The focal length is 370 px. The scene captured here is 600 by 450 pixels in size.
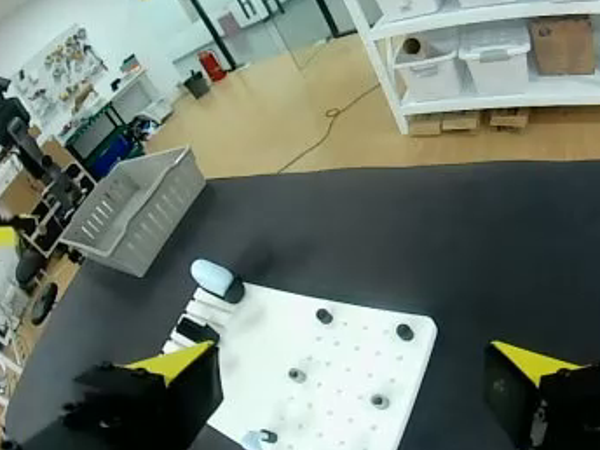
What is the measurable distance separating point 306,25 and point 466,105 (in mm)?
2519

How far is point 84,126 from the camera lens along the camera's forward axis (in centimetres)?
300.4

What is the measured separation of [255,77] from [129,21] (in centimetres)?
184.0

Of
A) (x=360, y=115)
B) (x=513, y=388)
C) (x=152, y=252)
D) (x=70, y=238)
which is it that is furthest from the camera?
(x=360, y=115)

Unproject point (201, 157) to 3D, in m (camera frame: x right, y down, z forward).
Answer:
(-0.771, -0.508, 2.754)

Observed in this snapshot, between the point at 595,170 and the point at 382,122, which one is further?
the point at 382,122

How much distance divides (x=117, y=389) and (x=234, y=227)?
0.45m

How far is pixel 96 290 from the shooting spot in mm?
624

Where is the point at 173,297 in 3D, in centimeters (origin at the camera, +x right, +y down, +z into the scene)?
(-17.7, 9.8, 48.5)

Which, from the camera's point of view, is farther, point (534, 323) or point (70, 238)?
point (70, 238)

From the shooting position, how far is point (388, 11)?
4.304 ft

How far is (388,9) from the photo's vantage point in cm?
130.3

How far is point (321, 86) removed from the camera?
2606 mm

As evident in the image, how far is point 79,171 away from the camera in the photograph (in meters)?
2.83

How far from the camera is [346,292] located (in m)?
0.35

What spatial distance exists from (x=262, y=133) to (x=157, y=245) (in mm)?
2046

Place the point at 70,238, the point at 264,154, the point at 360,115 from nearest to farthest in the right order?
the point at 70,238 < the point at 360,115 < the point at 264,154

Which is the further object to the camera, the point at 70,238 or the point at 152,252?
the point at 70,238

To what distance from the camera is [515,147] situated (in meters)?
1.32

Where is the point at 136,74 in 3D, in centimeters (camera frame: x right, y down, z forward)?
(-190.5, -165.4, 363.6)

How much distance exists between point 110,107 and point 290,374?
149.16 inches

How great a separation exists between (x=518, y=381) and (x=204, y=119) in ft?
11.67

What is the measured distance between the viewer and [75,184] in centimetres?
203.0
